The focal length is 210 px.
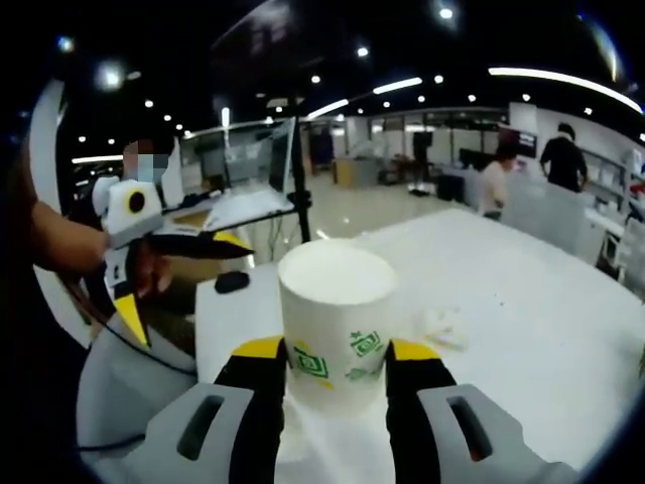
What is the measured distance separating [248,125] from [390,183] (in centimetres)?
450.8

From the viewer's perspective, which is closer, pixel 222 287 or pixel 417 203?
pixel 222 287

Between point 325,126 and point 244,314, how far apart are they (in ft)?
19.963

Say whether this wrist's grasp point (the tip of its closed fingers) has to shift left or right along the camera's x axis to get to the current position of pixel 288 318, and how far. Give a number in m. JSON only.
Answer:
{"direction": "left", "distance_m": 0.030}

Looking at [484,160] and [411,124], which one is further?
[411,124]

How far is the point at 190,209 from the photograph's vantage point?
153.6cm

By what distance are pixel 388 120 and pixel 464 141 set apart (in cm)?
209.6

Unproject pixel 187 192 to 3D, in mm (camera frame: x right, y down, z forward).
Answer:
(-4519, -1657, 5402)

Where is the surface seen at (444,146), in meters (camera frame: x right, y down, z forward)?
(2.906, -2.565, 4.599)

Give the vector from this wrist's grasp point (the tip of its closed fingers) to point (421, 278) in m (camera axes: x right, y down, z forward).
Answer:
(0.204, 0.026, 0.359)

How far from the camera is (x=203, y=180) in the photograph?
547.2cm

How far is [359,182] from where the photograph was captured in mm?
5289

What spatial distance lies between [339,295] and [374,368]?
0.155 feet

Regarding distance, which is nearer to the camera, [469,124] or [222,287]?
[222,287]

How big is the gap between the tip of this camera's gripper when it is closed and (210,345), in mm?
340

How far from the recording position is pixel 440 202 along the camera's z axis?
406.8cm

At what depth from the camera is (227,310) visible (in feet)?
1.377

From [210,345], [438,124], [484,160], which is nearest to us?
[210,345]

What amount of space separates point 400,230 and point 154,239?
740 mm

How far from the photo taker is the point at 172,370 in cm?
22.7

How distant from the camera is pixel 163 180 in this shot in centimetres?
450.0

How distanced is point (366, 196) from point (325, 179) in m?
2.026

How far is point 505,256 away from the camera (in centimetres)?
53.3

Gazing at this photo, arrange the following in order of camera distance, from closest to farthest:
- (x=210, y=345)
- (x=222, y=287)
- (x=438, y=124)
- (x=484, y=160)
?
(x=210, y=345) < (x=222, y=287) < (x=484, y=160) < (x=438, y=124)

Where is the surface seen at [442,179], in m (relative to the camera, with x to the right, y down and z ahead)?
(2.293, -1.365, 3.913)

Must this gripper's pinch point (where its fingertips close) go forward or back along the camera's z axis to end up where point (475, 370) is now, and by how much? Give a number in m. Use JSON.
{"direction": "forward", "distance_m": 0.112}

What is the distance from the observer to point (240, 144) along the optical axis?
213.47 inches
